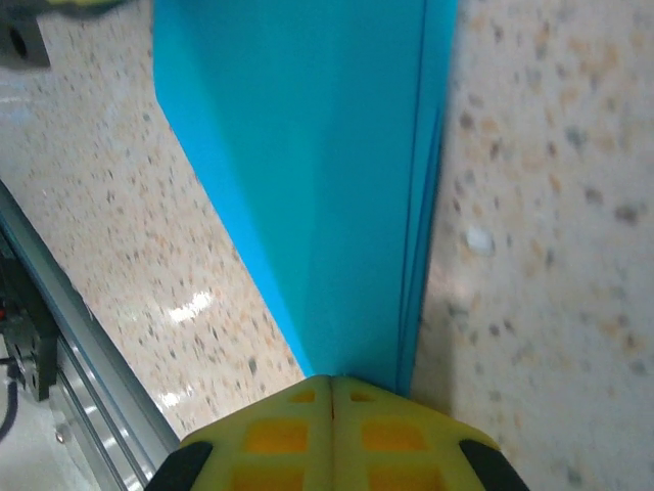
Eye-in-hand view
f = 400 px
- Looking at this photo, what's the depth of point (x=235, y=348)?
A) 21 cm
B) 12 cm
- B
- Looking at this photo, what's the depth of point (x=68, y=355)?
A) 11 cm
B) 16 cm
C) 7 cm
D) 24 cm
- D
- Looking at this photo, what's the depth of point (x=462, y=123)?
A) 13 cm
B) 46 cm
C) 7 cm
D) 24 cm
- C
